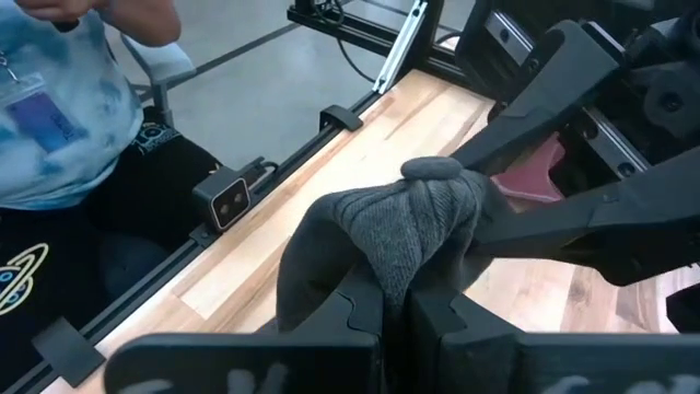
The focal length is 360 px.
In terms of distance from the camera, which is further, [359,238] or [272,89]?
[272,89]

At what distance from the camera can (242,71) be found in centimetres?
212.8

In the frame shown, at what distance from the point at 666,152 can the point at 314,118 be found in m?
1.827

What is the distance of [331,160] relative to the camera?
1.469 ft

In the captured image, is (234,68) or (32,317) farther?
(234,68)

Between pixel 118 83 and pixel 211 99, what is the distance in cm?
134.3

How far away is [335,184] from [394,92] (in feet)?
0.744

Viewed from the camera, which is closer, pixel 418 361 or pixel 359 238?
pixel 418 361

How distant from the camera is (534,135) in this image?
13.0 centimetres

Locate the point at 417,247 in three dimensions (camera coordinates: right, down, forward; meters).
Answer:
(0.017, 0.012, 0.089)

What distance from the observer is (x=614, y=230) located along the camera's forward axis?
117 mm

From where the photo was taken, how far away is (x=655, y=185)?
0.107 m

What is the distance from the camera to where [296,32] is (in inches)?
99.66

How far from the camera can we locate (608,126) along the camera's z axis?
0.134m

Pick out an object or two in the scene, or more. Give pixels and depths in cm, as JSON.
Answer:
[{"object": "person", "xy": [66, 120], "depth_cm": 56.1}]

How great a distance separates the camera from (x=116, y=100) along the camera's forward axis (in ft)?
2.169

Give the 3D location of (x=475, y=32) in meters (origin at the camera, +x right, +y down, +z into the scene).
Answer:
(0.060, -0.080, 0.170)
